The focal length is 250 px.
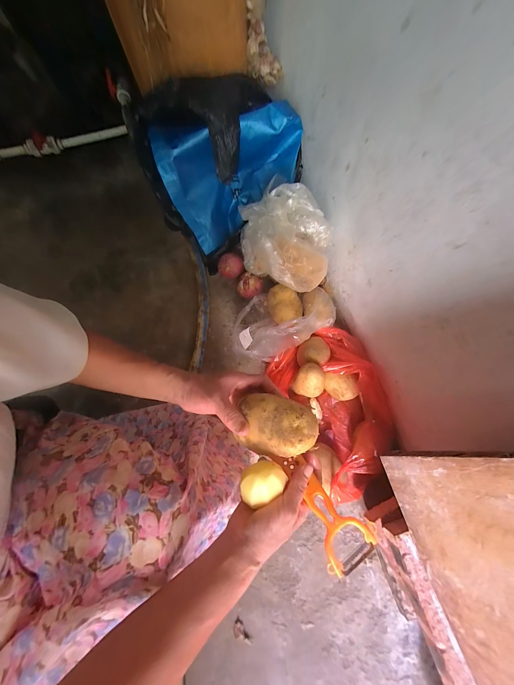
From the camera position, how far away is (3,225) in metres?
0.804

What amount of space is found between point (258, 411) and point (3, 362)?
10.28 inches

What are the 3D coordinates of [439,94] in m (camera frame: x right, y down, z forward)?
(0.232, -0.316, 0.317)

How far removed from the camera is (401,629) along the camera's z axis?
52.0cm

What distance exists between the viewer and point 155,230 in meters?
0.753

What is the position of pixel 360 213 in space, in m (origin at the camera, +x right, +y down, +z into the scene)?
(0.221, -0.275, 0.533)

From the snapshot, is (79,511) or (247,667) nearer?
(79,511)

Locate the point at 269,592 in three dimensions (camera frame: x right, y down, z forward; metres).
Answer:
(0.028, 0.550, 0.548)

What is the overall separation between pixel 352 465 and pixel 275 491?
29.0cm

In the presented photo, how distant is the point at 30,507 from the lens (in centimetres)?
30.5

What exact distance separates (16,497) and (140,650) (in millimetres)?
234

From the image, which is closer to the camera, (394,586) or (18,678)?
(18,678)

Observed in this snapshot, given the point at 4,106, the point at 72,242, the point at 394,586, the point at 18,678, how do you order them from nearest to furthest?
the point at 18,678 < the point at 394,586 < the point at 72,242 < the point at 4,106

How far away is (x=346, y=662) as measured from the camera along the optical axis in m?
0.508

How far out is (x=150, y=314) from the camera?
0.731 metres

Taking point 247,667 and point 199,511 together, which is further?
point 247,667

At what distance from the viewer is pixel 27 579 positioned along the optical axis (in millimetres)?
317

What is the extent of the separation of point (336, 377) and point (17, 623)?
2.061 ft

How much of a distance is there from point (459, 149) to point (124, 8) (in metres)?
0.593

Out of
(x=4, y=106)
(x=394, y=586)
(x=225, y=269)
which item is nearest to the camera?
(x=394, y=586)

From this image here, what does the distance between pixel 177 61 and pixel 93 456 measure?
80.9 centimetres

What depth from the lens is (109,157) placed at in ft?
2.790

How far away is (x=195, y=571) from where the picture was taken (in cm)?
27.0
